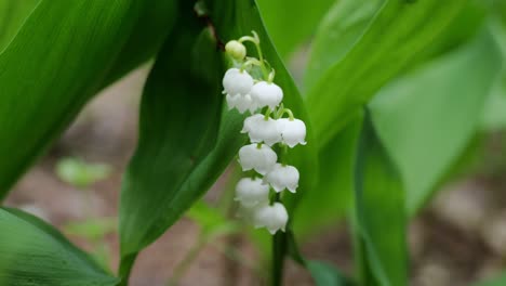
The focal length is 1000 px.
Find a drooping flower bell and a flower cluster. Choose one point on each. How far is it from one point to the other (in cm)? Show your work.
Drooping flower bell: pixel (262, 129), depth ≈ 22.8 cm
Flower cluster: pixel (262, 135), depth ≈ 22.8 cm
Difference across the image ≈ 0.1 cm
Depth difference = 22.8 - 22.8 = 0.0 cm
Straight-line distance = √(difference across the image² + depth difference²) = √(0.1² + 0.0²) = 0.1 cm
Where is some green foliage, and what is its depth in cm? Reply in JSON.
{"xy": [174, 134], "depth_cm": 26.5}
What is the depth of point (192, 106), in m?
0.263
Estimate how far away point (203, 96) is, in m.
0.262
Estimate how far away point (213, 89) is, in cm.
26.0
